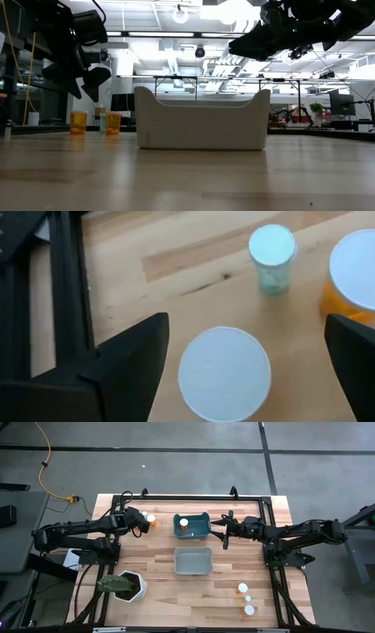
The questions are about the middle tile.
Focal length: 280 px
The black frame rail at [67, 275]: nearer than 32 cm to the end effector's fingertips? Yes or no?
yes
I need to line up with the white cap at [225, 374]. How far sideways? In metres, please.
0.01 m left
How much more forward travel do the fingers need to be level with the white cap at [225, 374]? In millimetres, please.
15 mm
